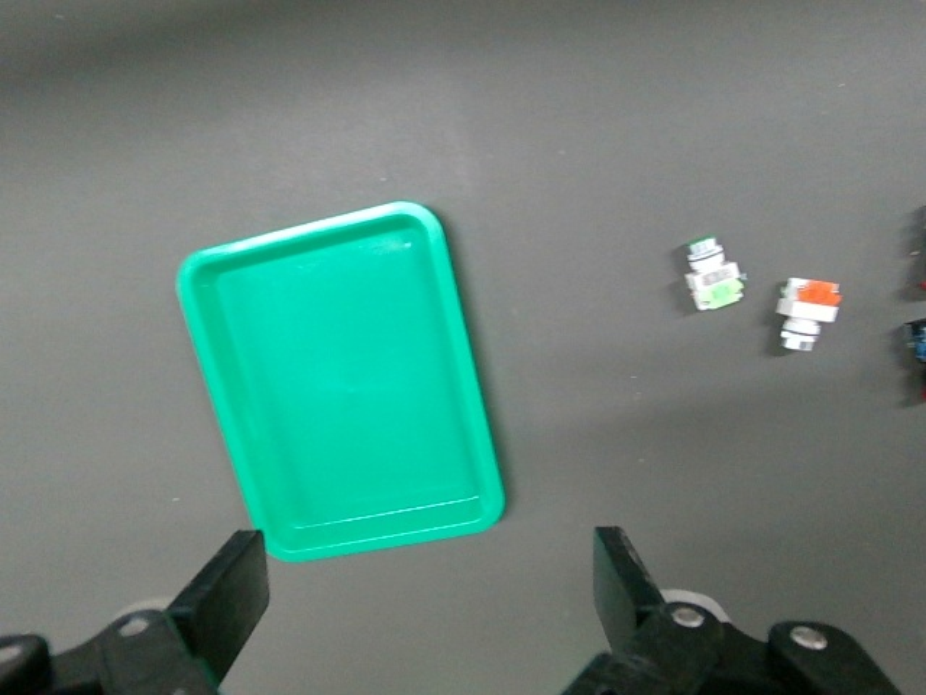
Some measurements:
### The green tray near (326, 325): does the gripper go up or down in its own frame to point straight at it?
up

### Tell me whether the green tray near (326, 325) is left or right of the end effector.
left

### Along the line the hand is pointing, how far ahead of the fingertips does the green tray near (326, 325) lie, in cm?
40.2

